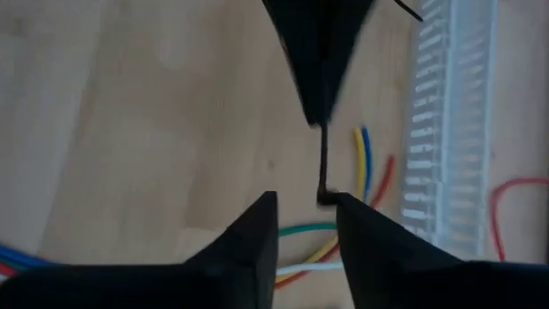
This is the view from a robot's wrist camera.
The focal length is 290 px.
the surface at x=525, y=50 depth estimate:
34.7 cm
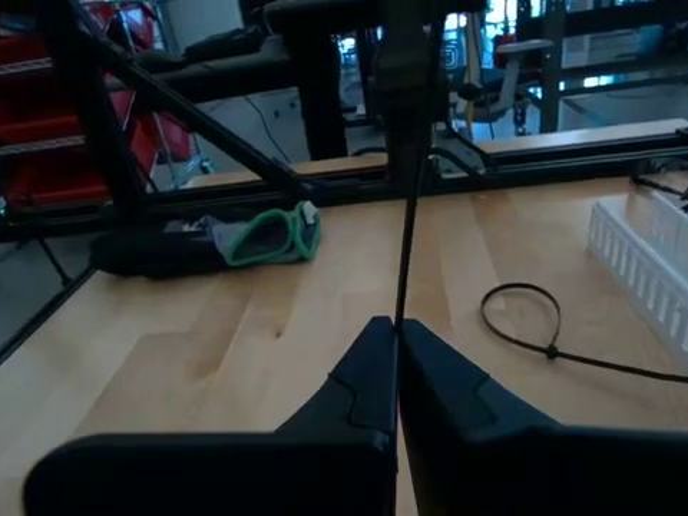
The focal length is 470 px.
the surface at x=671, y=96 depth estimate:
271.1 cm
